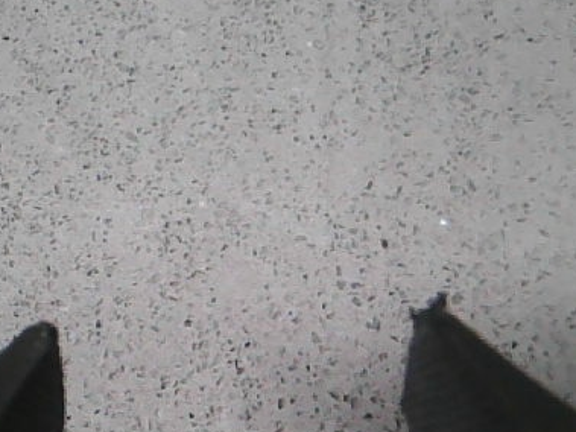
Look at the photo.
Could you tell me how far apart the point at [490, 399] and the point at [560, 221] really are in metres?
Answer:
0.16
In this picture, how far from the camera is the point at [421, 221] in metres?
Answer:
0.24
Depth to the point at [119, 79], please. Measure in metres.
Answer:
0.29
How far away from the viewer does the point at [401, 355] sit in metres?
Answer:
0.23
How much more depth does the point at [190, 218] have than the point at [490, 399] in metres?
Answer:
0.17
Along the viewing direction, how far away is the point at [278, 146] in metres?
Answer:
0.26
